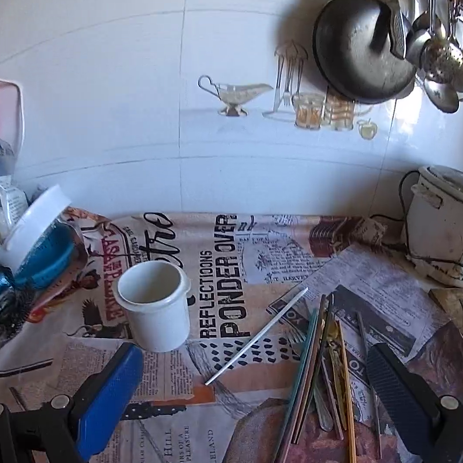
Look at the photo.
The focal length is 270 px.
Operator: What is the longest dimension of the cup located at (153, 309)? Give it in cm. Digits only.
Robot: 12.1
Operator: Which of these two is further from the camera: the counter located at (168, 446), the rice cooker located at (457, 224)?
Robot: rice cooker
Operator: How far back from the lens is the cup located at (153, 309)? Give it in cm. Digits only.
Robot: 27.0
